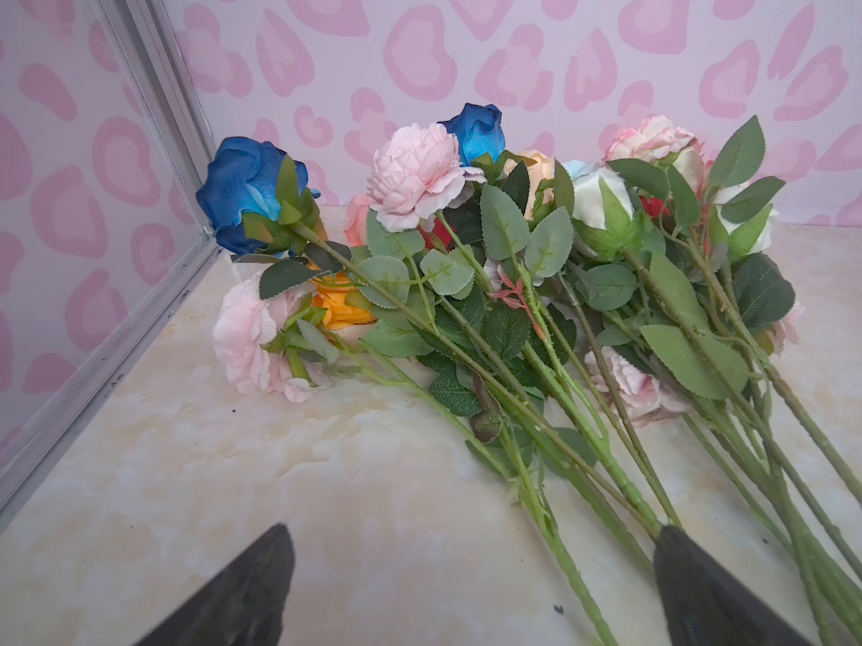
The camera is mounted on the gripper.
**Which direction, left or right, would a camera pan that heads toward the pink peony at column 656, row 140?
A) right
B) left**
A)

**A person facing the same way as the camera: which side of the pink peony is the pink rose at column 419, row 177 on for them, right or left?
A) left
B) right**
A)

